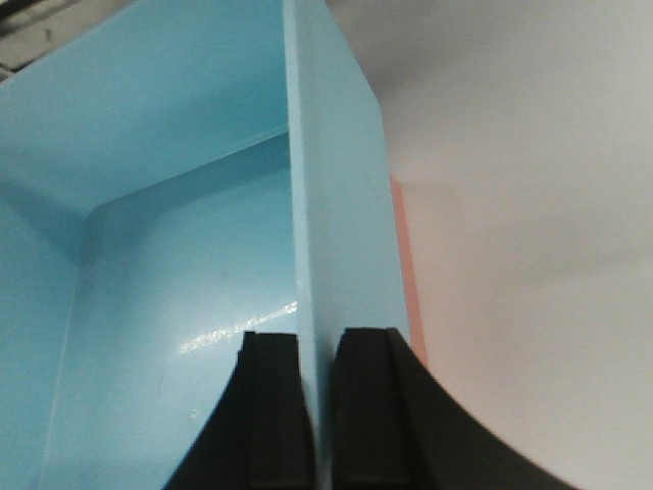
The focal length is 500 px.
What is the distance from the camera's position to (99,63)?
257 millimetres

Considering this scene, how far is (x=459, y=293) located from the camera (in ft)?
1.188

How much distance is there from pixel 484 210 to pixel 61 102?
28.0 cm

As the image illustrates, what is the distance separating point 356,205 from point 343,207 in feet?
0.062

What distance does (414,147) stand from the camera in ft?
1.336

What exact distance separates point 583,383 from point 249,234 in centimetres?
22.1

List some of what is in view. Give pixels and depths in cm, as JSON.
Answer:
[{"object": "light blue bin", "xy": [184, 255], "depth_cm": 27.1}]

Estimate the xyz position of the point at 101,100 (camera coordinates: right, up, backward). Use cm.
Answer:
(-12.3, 7.0, -27.9)

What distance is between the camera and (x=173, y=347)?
25.6 centimetres

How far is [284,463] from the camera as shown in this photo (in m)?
0.075

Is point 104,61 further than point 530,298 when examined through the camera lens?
No

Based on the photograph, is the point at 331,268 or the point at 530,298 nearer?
the point at 331,268

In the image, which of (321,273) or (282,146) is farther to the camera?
(282,146)

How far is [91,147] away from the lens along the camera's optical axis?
30.2cm

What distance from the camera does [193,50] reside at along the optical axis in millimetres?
258

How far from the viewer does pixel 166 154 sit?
28.1 centimetres

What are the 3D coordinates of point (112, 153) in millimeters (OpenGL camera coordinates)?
(-126, 44, -300)

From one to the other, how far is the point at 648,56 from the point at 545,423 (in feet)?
0.828
